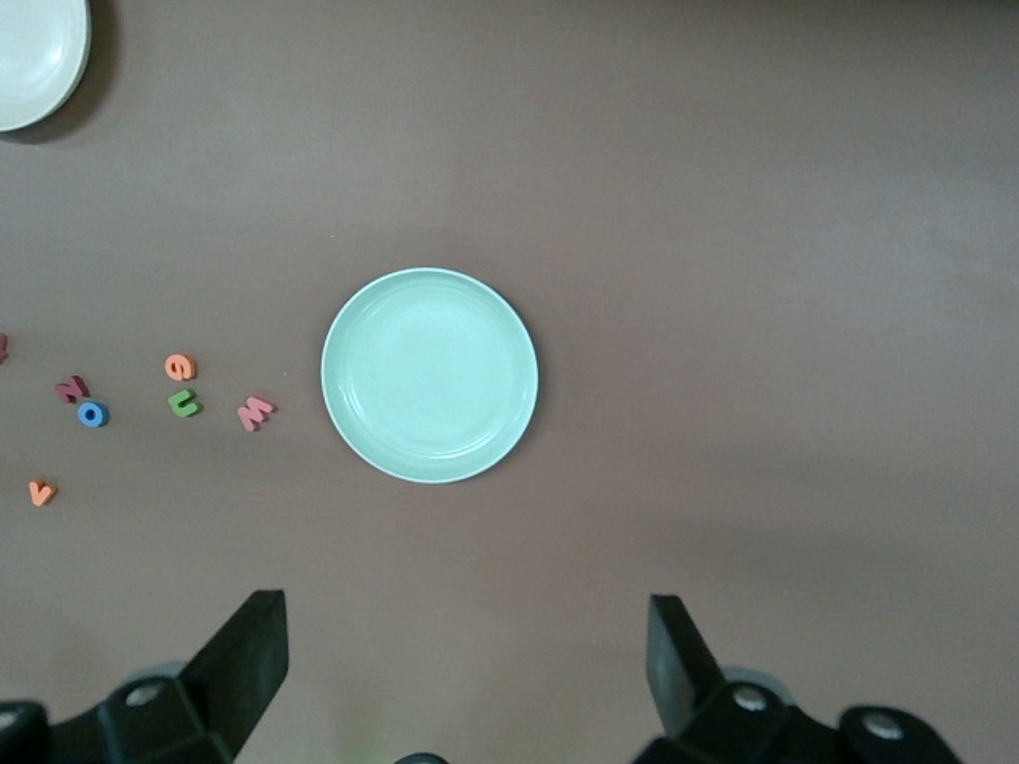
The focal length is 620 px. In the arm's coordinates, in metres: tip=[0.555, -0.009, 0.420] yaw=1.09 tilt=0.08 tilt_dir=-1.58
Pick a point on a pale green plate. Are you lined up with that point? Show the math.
Pale green plate: pixel (430, 365)
Spot straight below the gripper: (528, 383)
Gap right in the picture ≈ -0.092 m
Gap up in the picture ≈ 0.015 m
Picture right, in the arm's axes = (cos(yaw), sin(yaw)) = (cos(1.09), sin(1.09)) = (0.462, 0.887)
Picture up, in the arm's axes = (-sin(yaw), cos(yaw)) = (-0.887, 0.462)
Move = gap right · picture right + gap up · picture up = -0.092 · (0.462, 0.887) + 0.015 · (-0.887, 0.462) = (-0.056, -0.075) m
Target = tip + move = (0.555, -0.009) + (-0.056, -0.075) = (0.499, -0.084) m
Distance to move = √((-0.056)² + (-0.075)²) = 0.094 m
Lined up (within 0.02 m)? 0.094 ≥ 0.02, so no
